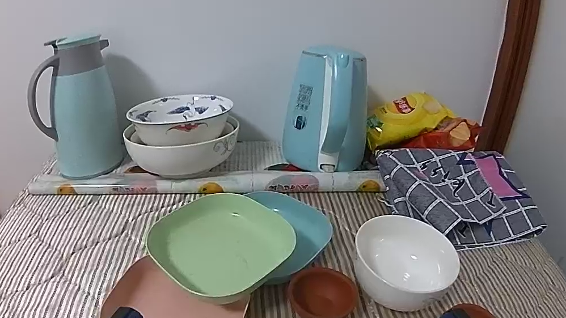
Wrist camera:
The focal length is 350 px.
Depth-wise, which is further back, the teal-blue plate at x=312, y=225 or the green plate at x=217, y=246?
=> The teal-blue plate.
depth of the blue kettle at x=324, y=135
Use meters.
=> The camera is 0.498 meters from the blue kettle at x=324, y=135.
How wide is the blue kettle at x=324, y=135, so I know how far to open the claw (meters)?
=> Best guess: 0.129 meters.
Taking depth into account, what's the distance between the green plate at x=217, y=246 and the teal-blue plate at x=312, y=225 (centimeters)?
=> I'd say 13.2 centimeters.
